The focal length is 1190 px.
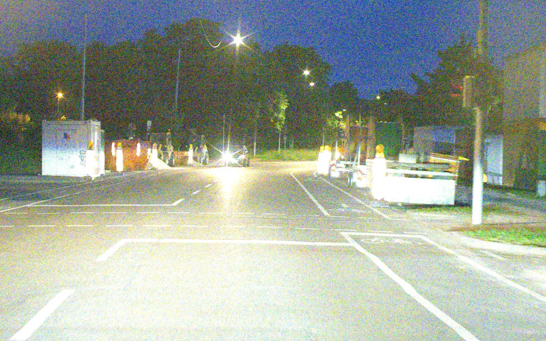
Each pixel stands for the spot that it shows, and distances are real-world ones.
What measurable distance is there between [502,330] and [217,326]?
2.35 metres

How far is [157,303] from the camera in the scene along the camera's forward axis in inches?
432

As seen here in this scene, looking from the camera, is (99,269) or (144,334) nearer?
(144,334)

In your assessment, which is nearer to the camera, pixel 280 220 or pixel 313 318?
pixel 313 318

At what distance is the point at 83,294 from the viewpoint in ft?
37.6

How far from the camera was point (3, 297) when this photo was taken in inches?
440

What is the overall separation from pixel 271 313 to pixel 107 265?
13.1ft

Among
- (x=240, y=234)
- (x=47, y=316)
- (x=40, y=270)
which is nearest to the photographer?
(x=47, y=316)

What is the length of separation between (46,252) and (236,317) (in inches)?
229

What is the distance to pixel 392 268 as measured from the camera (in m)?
14.3

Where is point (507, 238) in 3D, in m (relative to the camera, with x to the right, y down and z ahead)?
(3.68, 1.05, 18.72)

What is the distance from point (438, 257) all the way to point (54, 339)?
8102 millimetres

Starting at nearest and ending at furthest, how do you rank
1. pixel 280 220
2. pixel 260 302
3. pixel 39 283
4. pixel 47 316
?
pixel 47 316, pixel 260 302, pixel 39 283, pixel 280 220

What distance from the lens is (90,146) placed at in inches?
2089

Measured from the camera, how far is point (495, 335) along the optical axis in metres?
9.54

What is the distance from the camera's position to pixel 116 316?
10.0 m

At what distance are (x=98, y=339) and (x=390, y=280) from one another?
16.0ft

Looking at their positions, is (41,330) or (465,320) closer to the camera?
(41,330)

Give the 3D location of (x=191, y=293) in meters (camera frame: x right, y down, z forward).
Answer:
(-0.79, 1.20, 11.59)

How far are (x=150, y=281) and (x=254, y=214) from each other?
10820 mm

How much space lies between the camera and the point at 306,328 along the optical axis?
9653 millimetres

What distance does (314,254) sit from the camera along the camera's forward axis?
50.7 ft

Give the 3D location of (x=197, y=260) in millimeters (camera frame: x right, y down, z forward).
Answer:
(-930, 1102, 14692)
